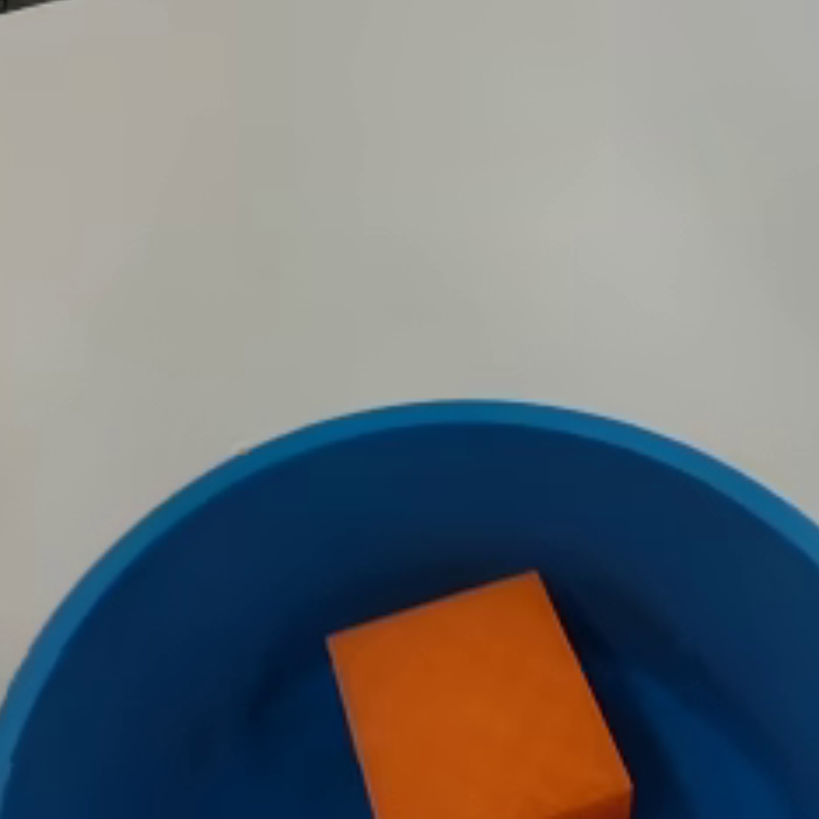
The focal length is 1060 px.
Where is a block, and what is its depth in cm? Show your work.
Position in the image: (474, 712)
Edge pixels: (358, 757), (590, 691)
Size in pixels = sqrt((590 - 358)^2 + (757 - 691)^2) = 241 px
Actual size: about 5.6 cm
Depth = focal length * actual size / size in pixels = 1060 * 5.6 / 241 = 24.6 cm
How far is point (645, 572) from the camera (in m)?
0.246
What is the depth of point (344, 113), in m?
0.510
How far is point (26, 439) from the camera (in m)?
0.391
